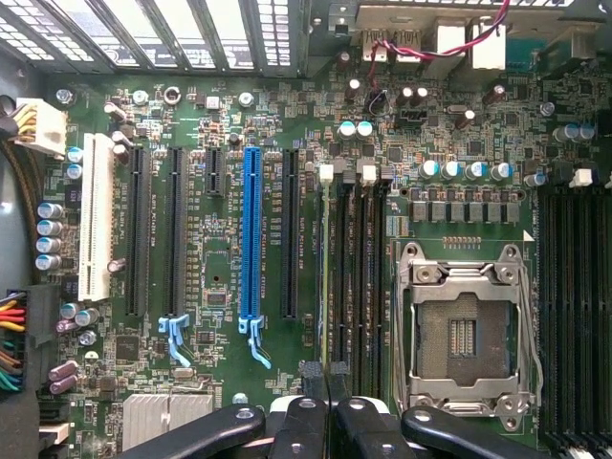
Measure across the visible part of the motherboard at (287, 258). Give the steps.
True span ~ 27.5 cm
Opposite edges: (37, 264), (539, 253)
Span in the image = sqrt((539 - 37)**2 + (264 - 253)**2) = 502 px
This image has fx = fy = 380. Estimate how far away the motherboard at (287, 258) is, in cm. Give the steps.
Depth = focal length * true span / span in the image = 380 * 27.5 / 502 = 20.8 cm
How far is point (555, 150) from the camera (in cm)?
21.5
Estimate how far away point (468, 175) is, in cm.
21.0
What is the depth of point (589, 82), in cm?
21.7
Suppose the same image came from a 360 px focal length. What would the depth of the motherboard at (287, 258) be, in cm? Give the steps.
Depth = focal length * true span / span in the image = 360 * 27.5 / 502 = 19.7 cm
